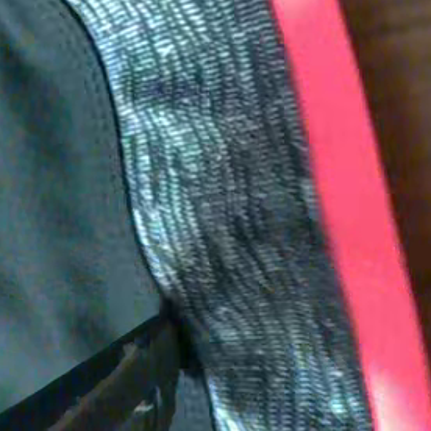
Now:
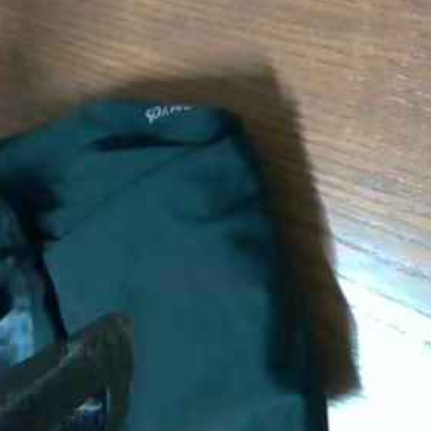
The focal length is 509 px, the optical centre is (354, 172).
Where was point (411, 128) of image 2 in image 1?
out of view
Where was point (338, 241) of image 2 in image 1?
out of view
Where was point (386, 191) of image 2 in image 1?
out of view
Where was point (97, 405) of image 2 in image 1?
on the gripper
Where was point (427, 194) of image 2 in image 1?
out of view
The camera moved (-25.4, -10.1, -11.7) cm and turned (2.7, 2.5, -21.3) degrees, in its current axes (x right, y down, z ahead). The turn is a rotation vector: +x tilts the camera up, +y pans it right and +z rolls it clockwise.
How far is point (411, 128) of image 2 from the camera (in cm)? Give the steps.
In image 1: out of view, so can't triangulate
Depth ≈ 27.6 cm
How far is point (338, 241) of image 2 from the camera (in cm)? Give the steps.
In image 1: out of view, so can't triangulate
Depth ≈ 28.8 cm
